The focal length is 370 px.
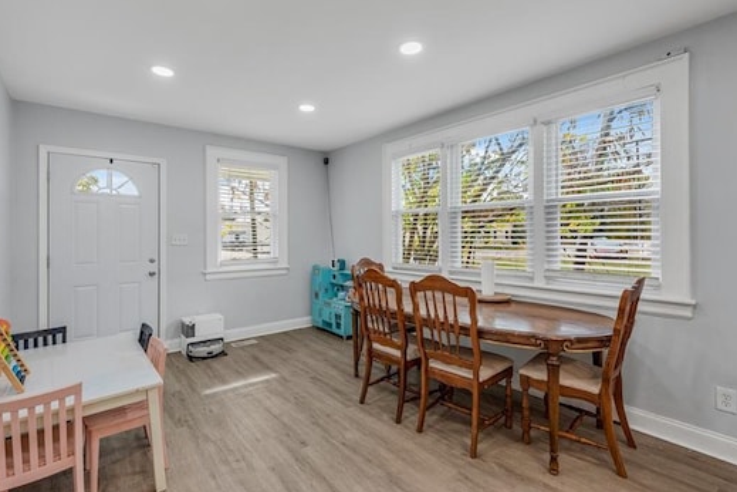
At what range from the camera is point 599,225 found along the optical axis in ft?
9.10

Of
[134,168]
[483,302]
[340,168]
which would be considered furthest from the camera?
[340,168]

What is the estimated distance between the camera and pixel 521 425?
8.58ft

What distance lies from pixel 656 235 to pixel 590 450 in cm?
141

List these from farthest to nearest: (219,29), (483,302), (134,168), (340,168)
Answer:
(340,168), (134,168), (483,302), (219,29)

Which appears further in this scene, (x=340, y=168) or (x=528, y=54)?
(x=340, y=168)

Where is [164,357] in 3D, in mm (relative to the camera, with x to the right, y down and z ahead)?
(-1150, 619, 2029)

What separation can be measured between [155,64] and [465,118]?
105 inches

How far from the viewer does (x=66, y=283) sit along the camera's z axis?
3.38m

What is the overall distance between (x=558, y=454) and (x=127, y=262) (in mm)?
4029

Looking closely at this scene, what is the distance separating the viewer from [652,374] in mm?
2542

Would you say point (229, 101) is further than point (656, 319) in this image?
Yes

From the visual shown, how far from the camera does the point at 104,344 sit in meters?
2.38

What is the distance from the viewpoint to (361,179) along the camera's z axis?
4820 millimetres

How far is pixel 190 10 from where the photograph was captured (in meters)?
1.94

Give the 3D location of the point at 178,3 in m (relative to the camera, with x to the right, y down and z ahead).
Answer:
(-1.02, -1.30, 1.88)

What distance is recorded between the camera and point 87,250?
3.48m

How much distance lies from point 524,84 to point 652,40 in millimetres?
838

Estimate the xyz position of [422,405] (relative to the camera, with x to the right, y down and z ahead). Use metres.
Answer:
(0.35, 1.07, 2.56)

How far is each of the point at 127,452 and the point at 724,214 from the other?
3822mm

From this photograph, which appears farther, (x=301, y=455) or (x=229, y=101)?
(x=229, y=101)

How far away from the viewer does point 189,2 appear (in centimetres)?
187

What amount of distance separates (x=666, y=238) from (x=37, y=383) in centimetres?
368
